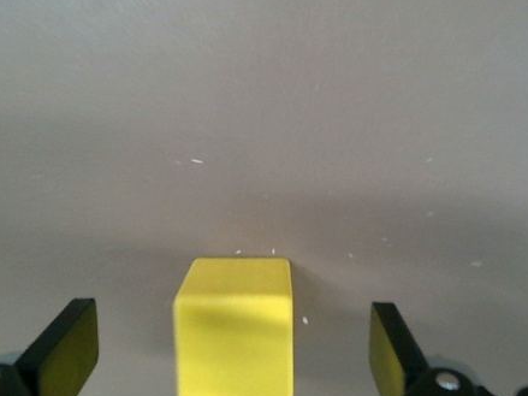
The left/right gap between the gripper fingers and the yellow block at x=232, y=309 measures 4 millimetres to the left.
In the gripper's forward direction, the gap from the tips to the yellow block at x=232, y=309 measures 29 millimetres.
